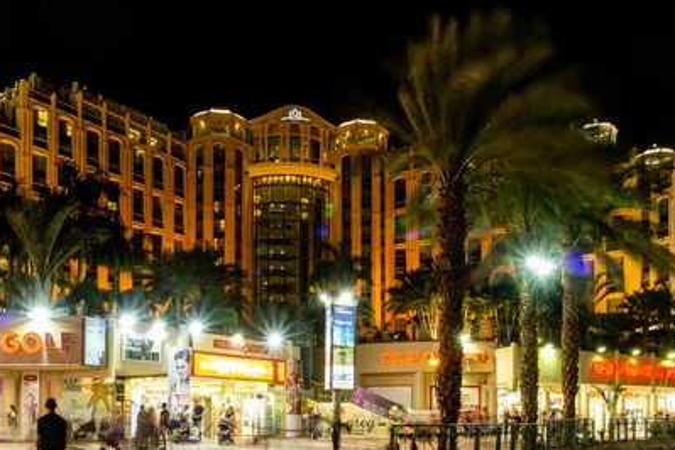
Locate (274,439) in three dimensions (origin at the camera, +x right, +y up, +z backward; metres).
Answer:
(-2.66, -9.10, -37.23)

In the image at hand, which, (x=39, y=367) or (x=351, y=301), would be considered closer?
(x=351, y=301)

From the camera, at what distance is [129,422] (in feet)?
119

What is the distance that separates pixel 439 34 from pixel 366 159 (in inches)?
177

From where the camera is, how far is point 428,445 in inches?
925

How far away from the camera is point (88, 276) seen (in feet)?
160

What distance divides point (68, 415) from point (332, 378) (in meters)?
19.1

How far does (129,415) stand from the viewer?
121ft

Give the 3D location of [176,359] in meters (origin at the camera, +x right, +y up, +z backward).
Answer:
(-6.34, -5.30, -34.50)

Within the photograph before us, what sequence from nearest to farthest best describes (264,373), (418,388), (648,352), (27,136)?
(264,373) → (418,388) → (648,352) → (27,136)

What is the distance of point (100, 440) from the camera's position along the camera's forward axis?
3063 centimetres

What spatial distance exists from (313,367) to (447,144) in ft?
122

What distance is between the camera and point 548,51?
69.9ft

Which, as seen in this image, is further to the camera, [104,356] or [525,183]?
[104,356]

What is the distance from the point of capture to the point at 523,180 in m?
23.1

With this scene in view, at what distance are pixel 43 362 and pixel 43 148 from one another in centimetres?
5002

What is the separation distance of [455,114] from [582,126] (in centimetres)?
499

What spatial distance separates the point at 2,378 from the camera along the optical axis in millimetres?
33632

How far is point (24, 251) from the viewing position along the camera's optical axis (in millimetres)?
37684

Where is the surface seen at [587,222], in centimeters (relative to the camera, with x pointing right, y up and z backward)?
(788, 7, -2829)

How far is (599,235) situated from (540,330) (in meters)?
28.1

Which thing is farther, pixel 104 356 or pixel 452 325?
pixel 104 356

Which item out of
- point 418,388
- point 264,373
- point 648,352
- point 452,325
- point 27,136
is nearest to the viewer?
point 452,325
